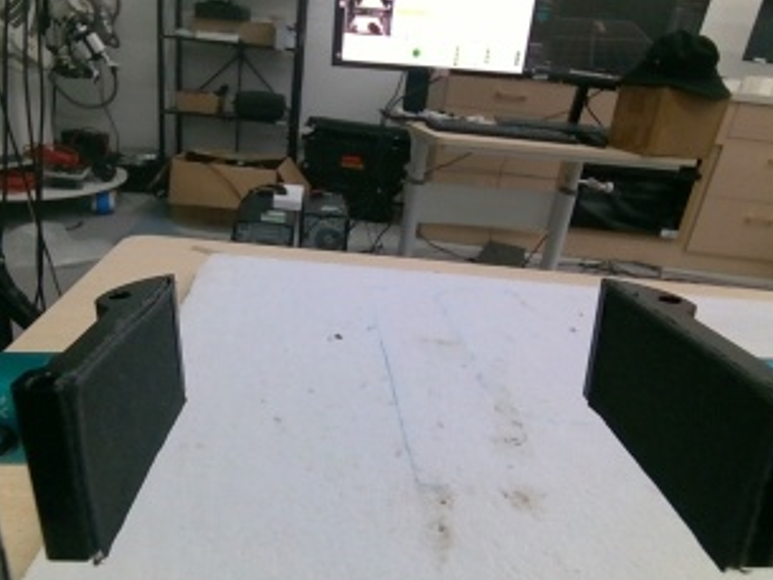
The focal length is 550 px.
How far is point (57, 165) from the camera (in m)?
2.505
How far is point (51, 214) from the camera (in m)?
2.536
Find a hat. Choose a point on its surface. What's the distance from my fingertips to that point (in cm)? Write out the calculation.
Where the fingertips would meet: pixel (379, 320), depth ≈ 11.4 cm
Hat: pixel (677, 64), depth ≈ 144.8 cm
Forward = object depth - fingertip depth = 144.8 - 11.4 = 133.4 cm
Right of the fingertips ≈ 90.7 cm
Down from the fingertips ≈ -59.0 cm
Total distance = sqrt(forward^2 + right^2 + down^2) = sqrt(133.4^2 + 90.7^2 + (-59.0)^2) = 171.8 cm
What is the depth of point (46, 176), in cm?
247.5
